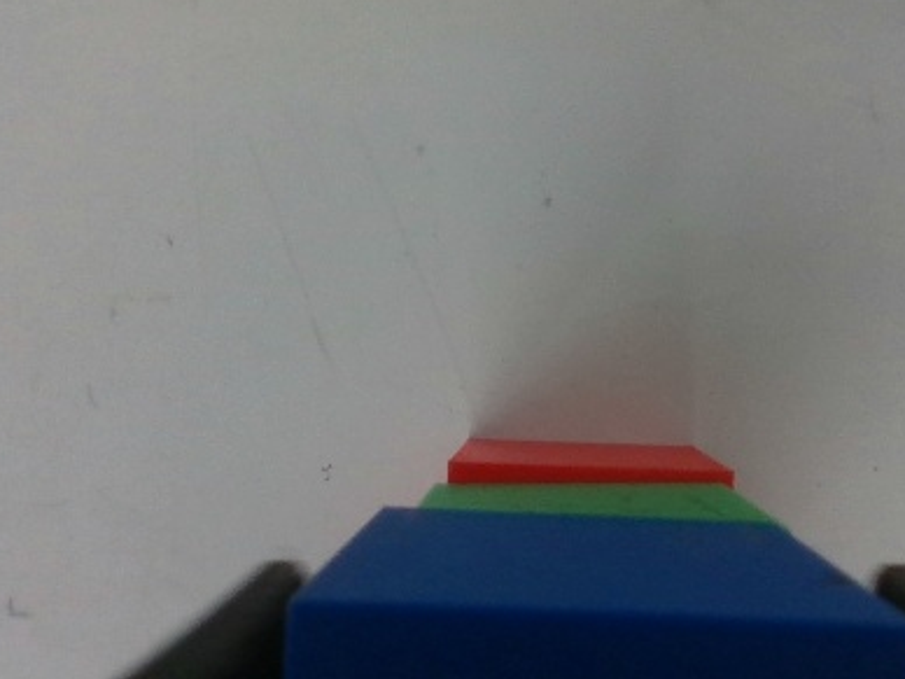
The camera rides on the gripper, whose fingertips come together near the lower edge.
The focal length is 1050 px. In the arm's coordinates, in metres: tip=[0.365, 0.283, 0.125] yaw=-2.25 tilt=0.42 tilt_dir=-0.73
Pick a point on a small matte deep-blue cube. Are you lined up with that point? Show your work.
Small matte deep-blue cube: pixel (530, 652)
Spot straight below the gripper: (572, 660)
Offset right in the picture ≈ -0.006 m
Offset up in the picture ≈ 0.006 m
Picture right, in the arm's axes = (cos(yaw), sin(yaw)) = (cos(-2.25), sin(-2.25)) = (-0.628, -0.778)
Picture up, in the arm's axes = (-sin(yaw), cos(yaw)) = (0.778, -0.628)
Move = offset right × picture right + offset up × picture up = -0.006 × (-0.628, -0.778) + 0.006 × (0.778, -0.628) = (0.008, 0.001) m
New position = tip + move = (0.365, 0.283) + (0.008, 0.001) = (0.373, 0.284) m
Distance to move = √(0.008² + 0.001²) = 0.008 m
Lined up (within 0.02 m)? 0.008 < 0.02, so yes
